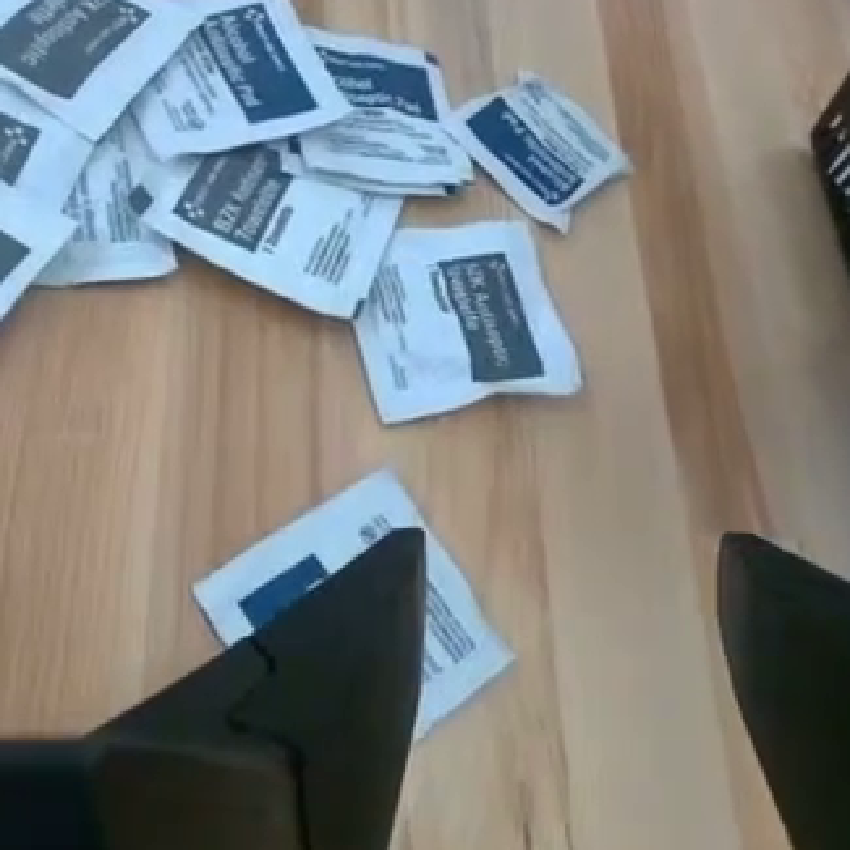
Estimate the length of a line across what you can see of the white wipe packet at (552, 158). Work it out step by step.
True size: about 4.2 cm
Opposite edges: (489, 95), (589, 195)
Size in pixels = sqrt((589 - 489)^2 + (195 - 95)^2) = 141 px
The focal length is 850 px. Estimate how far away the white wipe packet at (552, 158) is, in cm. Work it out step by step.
Depth = focal length * true size / size in pixels = 850 * 4.2 / 141 = 25.3 cm
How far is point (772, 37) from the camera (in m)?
0.34
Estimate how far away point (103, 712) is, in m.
0.15
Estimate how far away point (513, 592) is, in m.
0.20
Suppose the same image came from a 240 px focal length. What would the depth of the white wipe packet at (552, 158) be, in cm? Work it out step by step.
Depth = focal length * true size / size in pixels = 240 * 4.2 / 141 = 7.1 cm
